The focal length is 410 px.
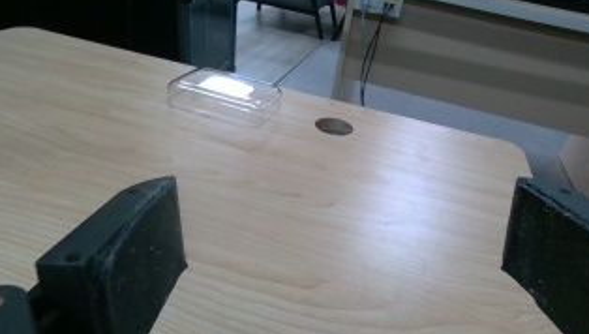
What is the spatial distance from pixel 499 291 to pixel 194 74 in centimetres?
44.8

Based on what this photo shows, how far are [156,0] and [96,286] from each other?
1387 millimetres

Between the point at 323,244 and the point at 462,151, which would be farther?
the point at 462,151

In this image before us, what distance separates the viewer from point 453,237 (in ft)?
1.16

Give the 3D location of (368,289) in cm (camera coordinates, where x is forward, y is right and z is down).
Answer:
(29.2, 5.4, 9.0)

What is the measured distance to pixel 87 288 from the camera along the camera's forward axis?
6.4 centimetres

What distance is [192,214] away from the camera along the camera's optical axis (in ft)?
1.14

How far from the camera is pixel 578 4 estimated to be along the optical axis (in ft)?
3.82

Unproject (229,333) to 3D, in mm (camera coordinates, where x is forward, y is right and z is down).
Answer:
(254, -40, 104)

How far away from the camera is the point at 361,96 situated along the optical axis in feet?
4.69

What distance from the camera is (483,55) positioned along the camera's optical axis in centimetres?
127.2

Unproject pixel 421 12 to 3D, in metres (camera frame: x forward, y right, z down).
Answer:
(1.264, 0.396, -0.481)

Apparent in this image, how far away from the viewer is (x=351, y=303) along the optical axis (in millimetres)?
281

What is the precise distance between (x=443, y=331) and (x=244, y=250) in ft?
0.51

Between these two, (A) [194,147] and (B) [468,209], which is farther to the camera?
(A) [194,147]

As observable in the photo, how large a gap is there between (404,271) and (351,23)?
3.820 feet

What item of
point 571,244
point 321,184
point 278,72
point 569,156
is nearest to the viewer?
point 571,244

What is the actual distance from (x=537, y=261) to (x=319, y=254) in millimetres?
240

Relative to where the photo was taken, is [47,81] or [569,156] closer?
[47,81]

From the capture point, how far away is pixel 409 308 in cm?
28.0

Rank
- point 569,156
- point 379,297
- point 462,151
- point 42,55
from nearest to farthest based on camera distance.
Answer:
point 379,297
point 462,151
point 42,55
point 569,156

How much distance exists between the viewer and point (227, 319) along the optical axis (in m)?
0.26

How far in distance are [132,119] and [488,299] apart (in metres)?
0.41
